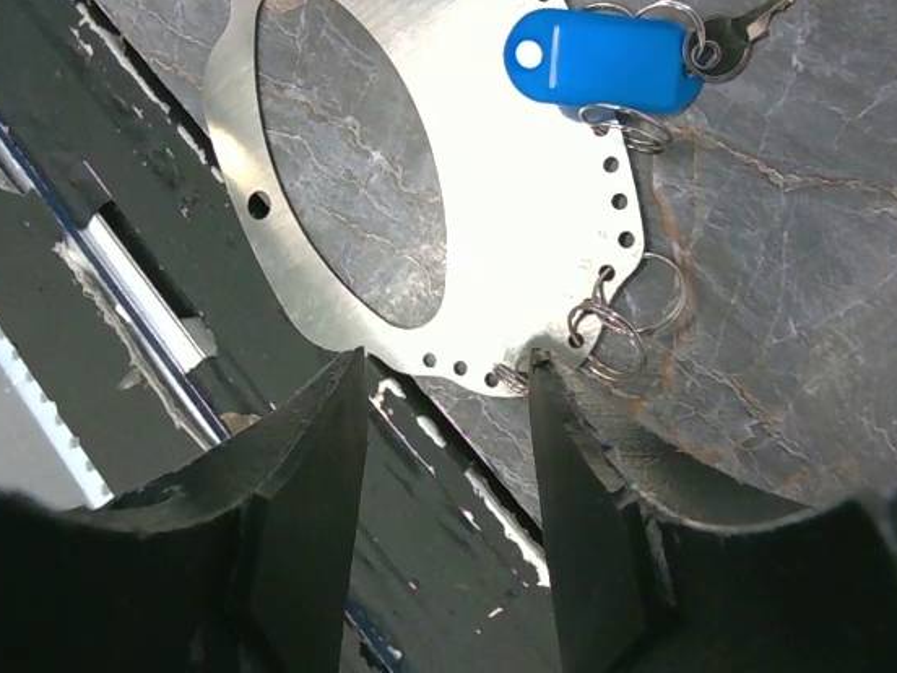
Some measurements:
Input: Does the width of the tiny blue-headed key exceed 0.9 cm? Reply YES or NO.
Output: YES
Input: Need the tiny blue-headed key's length.
Output: 4.4 cm
